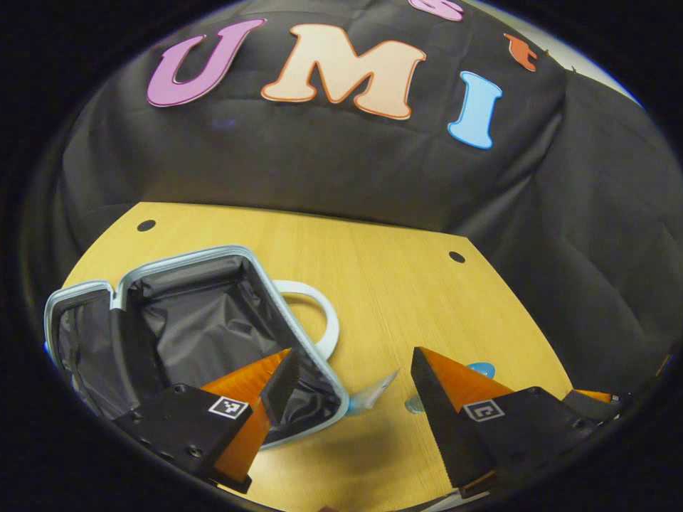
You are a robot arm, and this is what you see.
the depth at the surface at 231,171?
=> 49.3 cm
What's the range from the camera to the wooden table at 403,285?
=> 45.3 cm
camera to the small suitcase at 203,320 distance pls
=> 26.8 cm
